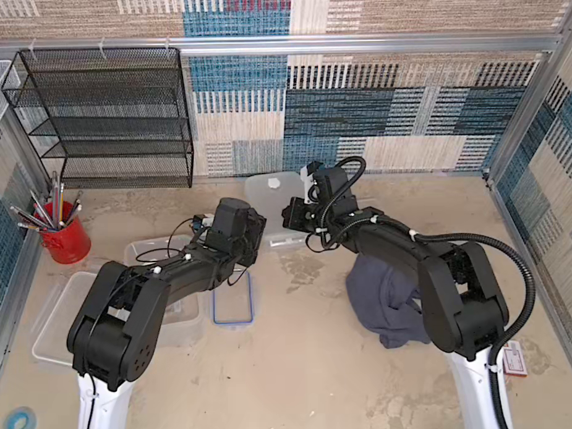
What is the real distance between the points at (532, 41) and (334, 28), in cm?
41.5
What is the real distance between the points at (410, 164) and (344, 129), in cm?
22.8
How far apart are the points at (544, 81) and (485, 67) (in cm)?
12.6
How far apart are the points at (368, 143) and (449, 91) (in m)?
0.221
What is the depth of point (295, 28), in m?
0.950
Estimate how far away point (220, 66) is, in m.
1.018
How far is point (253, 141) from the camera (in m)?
1.183
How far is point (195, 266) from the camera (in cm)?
71.9
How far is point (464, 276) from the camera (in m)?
0.655
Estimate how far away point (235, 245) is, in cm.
86.3
